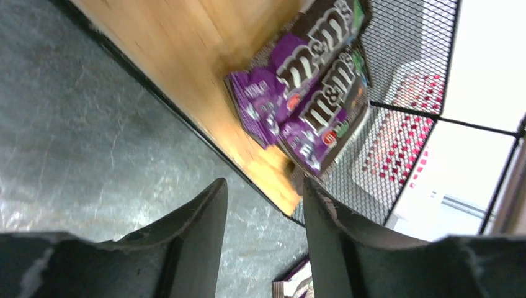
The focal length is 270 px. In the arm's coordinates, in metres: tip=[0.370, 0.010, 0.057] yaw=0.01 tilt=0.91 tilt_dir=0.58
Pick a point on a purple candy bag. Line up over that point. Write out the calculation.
Purple candy bag: pixel (269, 88)
Going straight down, the gripper lands at: (206, 155)
Offset right in the picture: about 0.019 m
Offset up in the picture: about 0.048 m
Picture right, in the arm's axes = (cos(yaw), sin(yaw)) = (cos(0.01), sin(0.01)) = (1.000, 0.010)
Picture up, in the arm's axes = (-sin(yaw), cos(yaw)) = (-0.010, 1.000)
Move = offset right * picture right + offset up * picture up = 0.019 * (1.000, 0.010) + 0.048 * (-0.010, 1.000) = (0.019, 0.048) m
Goal = tip + move = (0.370, 0.010) + (0.019, 0.048) = (0.389, 0.058) m
Distance to move = sqrt(0.019^2 + 0.048^2) = 0.052 m
Lined up to begin with (within 0.02 m)? 0.052 >= 0.02, so no
